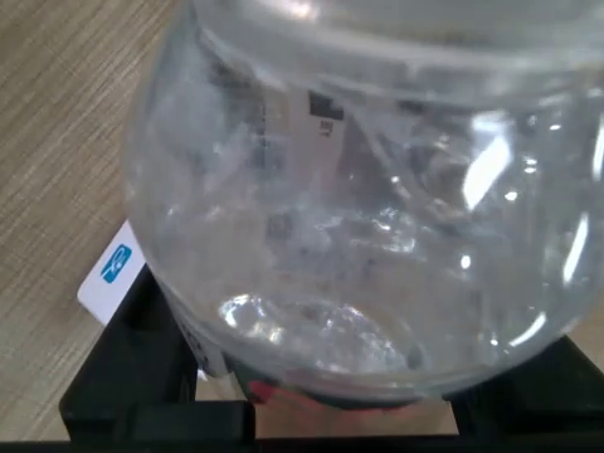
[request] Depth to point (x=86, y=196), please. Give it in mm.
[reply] 192 mm.
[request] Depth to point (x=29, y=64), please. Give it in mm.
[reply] 171 mm.
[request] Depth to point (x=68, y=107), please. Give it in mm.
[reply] 183 mm.
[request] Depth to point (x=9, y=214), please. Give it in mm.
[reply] 173 mm.
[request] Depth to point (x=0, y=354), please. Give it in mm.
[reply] 178 mm.
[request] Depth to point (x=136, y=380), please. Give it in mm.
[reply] 70 mm.
